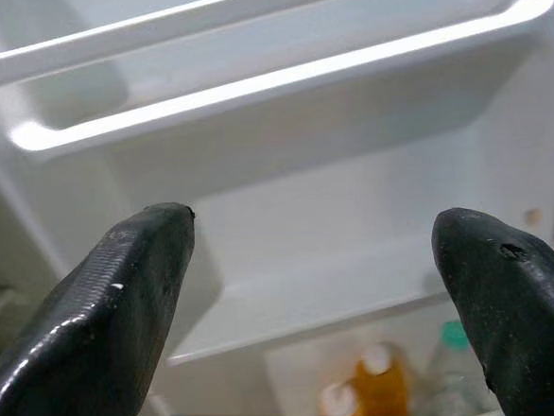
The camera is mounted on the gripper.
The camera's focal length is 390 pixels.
Looking at this photo, is the spot at pixel (354,299) or the spot at pixel (509,34) farther from where the picture was taken? Use a full sentence.
Between the spot at pixel (509,34) and the spot at pixel (354,299), the one that lies farther from the camera is the spot at pixel (354,299).
What's the distance from my viewpoint to the spot at pixel (459,44) (centimeters)? Use a full sentence.
The range from the camera to the spot at pixel (459,44) is 20 cm.
What depth does the camera see the spot at pixel (280,383) at (centimeters)? Use a full sentence.
Measured from the camera, the spot at pixel (280,383) is 46 cm away.
Of the spot at pixel (151,371) and the spot at pixel (168,97), which is a longer way from the camera? Use a full sentence.
Of the spot at pixel (151,371) and the spot at pixel (168,97), the one sitting further away is the spot at pixel (168,97).
Tell me the distance from the viewpoint to the spot at pixel (471,170). Answer in centimeters. Use a full sentence.
The camera is separated from the spot at pixel (471,170) by 31 cm.
